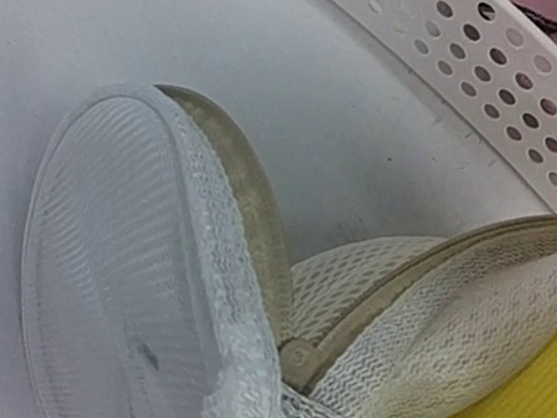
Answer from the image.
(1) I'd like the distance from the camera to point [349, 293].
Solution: 9.0 cm.
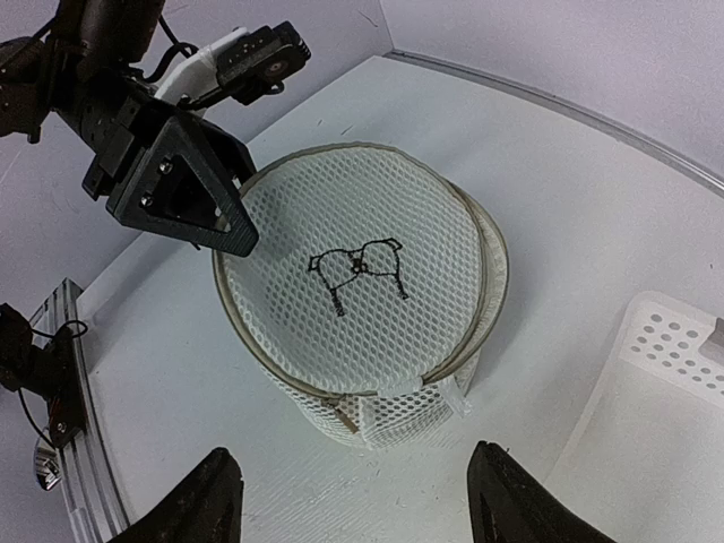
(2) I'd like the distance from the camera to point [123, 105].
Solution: 17.1 cm.
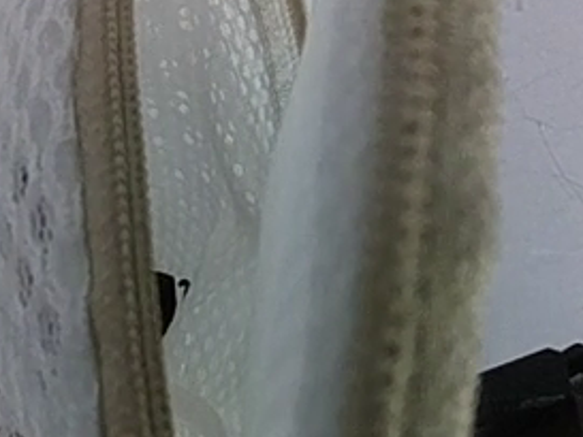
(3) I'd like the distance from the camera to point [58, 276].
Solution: 7.8 cm.
